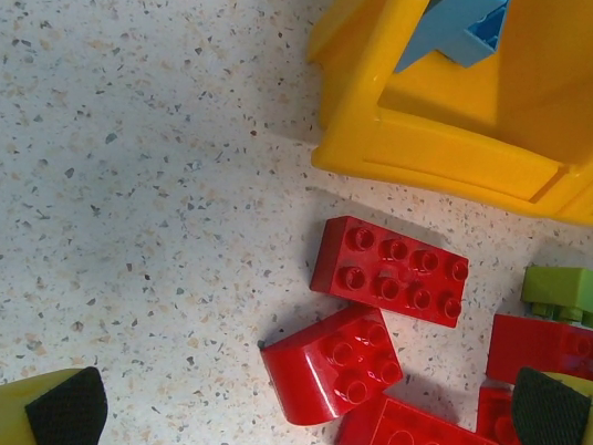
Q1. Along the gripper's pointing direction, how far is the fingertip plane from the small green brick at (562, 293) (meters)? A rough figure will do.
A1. 0.11 m.

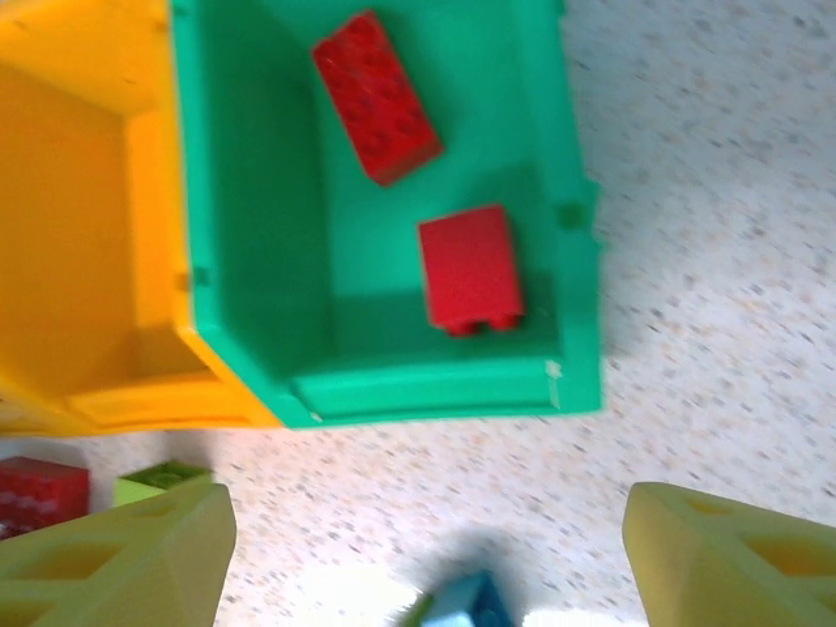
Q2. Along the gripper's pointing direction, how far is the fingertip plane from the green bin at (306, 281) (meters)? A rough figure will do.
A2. 0.13 m.

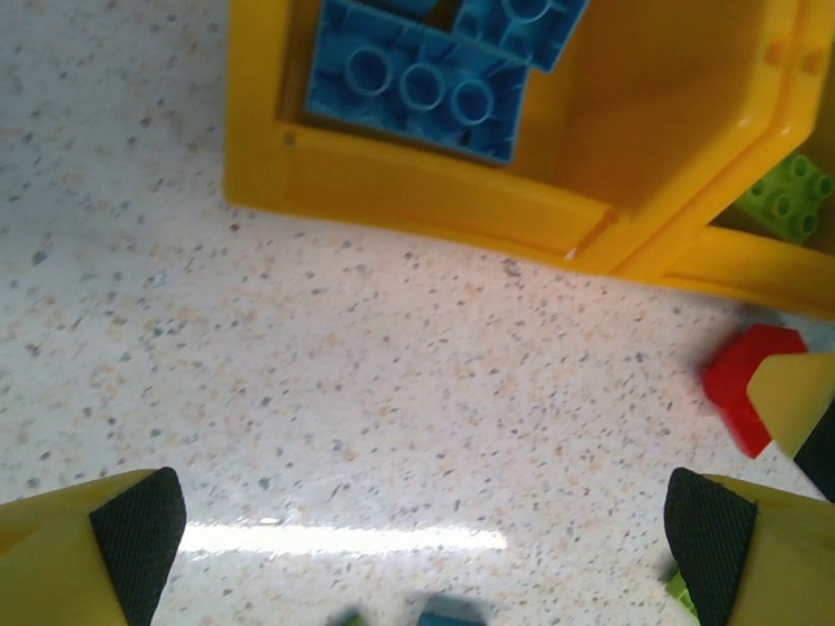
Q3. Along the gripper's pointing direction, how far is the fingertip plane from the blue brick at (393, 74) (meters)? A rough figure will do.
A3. 0.09 m.

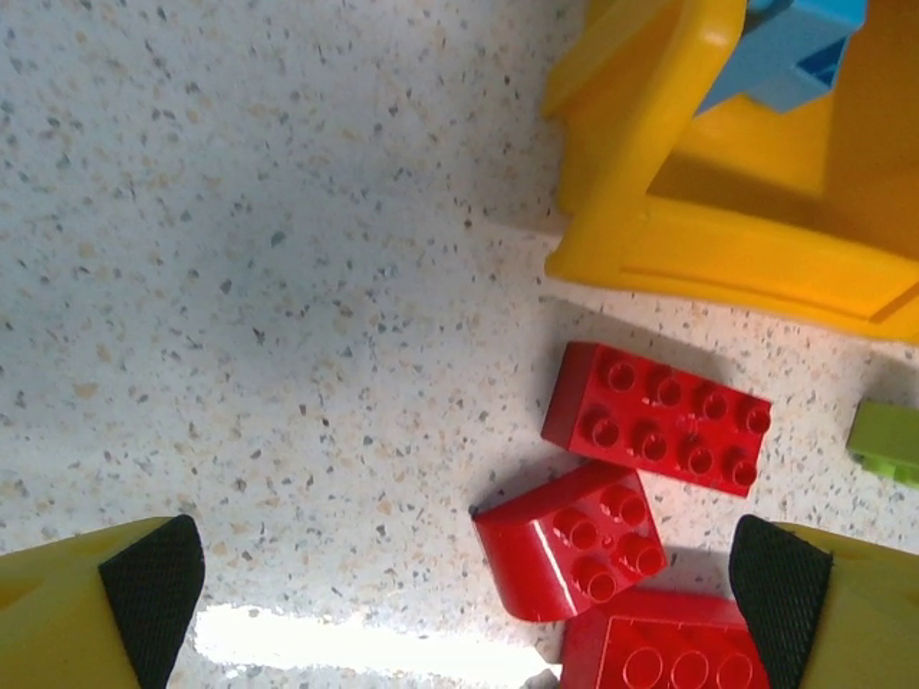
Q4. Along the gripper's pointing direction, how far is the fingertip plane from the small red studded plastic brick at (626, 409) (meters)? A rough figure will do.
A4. 0.07 m.

